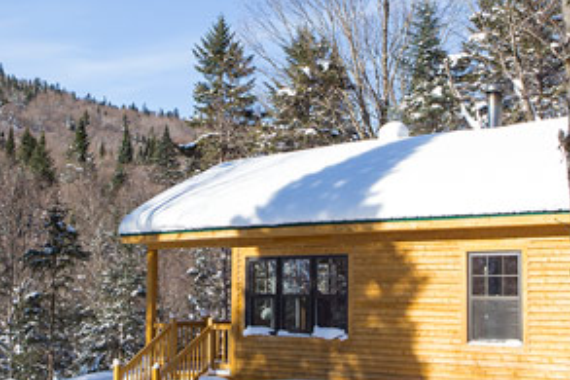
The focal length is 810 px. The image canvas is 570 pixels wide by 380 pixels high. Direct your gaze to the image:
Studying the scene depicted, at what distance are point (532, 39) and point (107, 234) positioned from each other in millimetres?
25889

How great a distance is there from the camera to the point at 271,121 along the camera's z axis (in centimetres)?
2968

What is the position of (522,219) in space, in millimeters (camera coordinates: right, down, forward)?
(3026, 362, 10626)

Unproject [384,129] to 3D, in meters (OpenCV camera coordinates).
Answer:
(1.95, -1.20, 16.14)

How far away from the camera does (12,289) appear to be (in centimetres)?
3568

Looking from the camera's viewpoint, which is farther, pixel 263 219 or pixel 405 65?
pixel 405 65

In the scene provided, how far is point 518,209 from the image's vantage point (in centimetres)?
1068

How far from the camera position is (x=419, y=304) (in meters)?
12.1

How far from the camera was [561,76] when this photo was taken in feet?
85.3

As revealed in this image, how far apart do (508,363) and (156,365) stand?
6.23m

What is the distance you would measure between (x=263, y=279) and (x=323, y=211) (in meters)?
2.22

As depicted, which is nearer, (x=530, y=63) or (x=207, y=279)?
(x=530, y=63)

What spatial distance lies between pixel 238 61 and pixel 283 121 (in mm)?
4496

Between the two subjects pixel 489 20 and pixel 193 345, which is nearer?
pixel 193 345

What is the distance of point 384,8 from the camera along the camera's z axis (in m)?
24.3

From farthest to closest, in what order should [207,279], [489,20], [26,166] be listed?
1. [26,166]
2. [207,279]
3. [489,20]

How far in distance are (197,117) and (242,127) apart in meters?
2.24

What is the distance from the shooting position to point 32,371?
29.5 m

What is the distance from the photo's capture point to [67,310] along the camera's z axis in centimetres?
3179

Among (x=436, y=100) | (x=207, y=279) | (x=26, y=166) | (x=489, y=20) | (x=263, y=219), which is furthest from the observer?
(x=26, y=166)

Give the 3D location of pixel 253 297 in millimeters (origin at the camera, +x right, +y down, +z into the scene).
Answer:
(-558, 1876, 14468)

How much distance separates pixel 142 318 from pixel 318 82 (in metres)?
14.1

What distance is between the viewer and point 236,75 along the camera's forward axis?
31.8m
